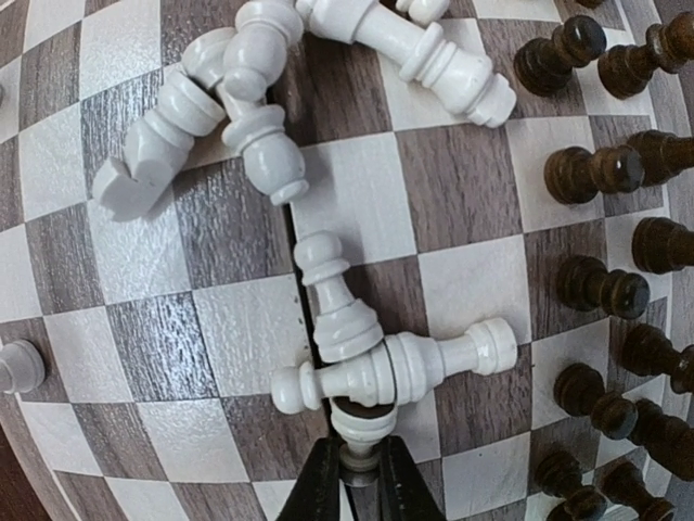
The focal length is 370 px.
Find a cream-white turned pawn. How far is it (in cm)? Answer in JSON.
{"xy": [268, 24], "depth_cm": 6.2}
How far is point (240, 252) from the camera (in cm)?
8.8
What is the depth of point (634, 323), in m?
0.10
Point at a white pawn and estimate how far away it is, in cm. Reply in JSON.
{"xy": [348, 328], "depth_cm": 7.9}
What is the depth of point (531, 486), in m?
0.10
